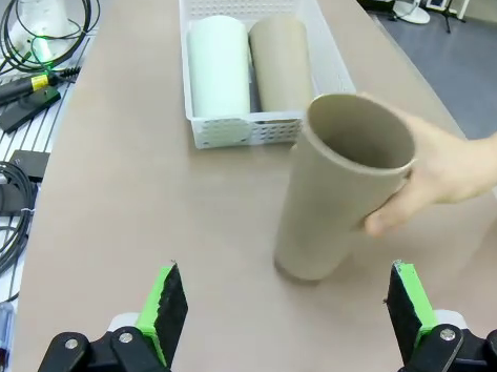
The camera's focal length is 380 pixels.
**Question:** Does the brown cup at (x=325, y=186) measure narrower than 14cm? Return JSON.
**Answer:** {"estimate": true}

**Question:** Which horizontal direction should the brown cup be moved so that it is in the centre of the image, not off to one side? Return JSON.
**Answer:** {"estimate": "left"}

